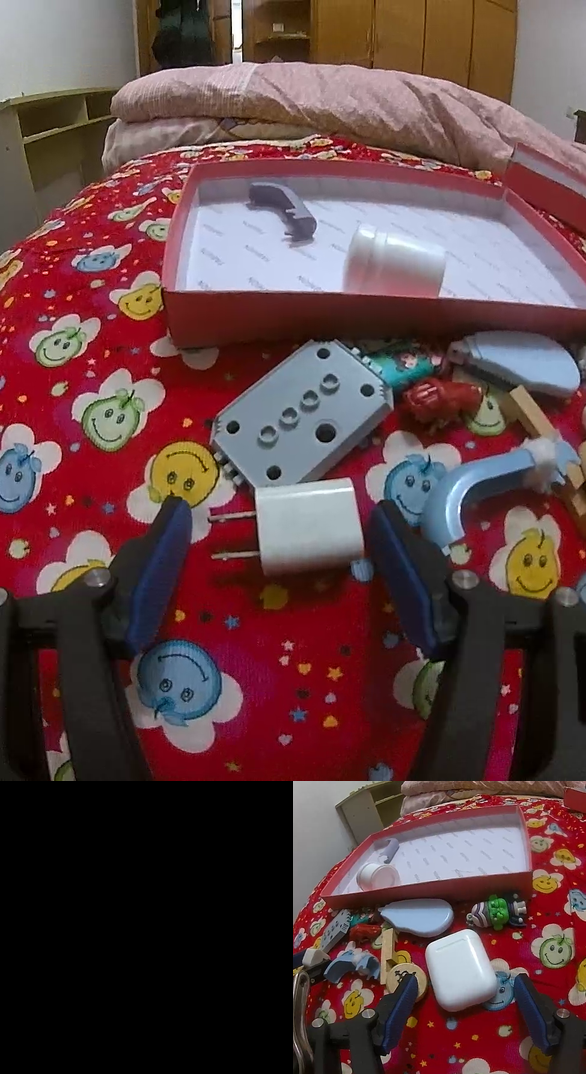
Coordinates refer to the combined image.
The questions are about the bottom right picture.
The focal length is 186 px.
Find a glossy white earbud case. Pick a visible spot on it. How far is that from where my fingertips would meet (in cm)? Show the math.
Where the fingertips would meet: at (468, 979), depth ≈ 12.9 cm
Glossy white earbud case: at (462, 978), depth ≈ 11.4 cm
Forward = object depth − fingertip depth = 11.4 − 12.9 = -1.5 cm
Right of the fingertips ≈ -0.4 cm
Down from the fingertips ≈ -0.5 cm
Straight-line distance = √(forward² + right² + down²) = √((-1.5)² + (-0.4)² + (-0.5)²) = 1.6 cm
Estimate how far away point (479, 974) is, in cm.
11.4
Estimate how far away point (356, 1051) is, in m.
0.049
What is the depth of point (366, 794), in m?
0.942
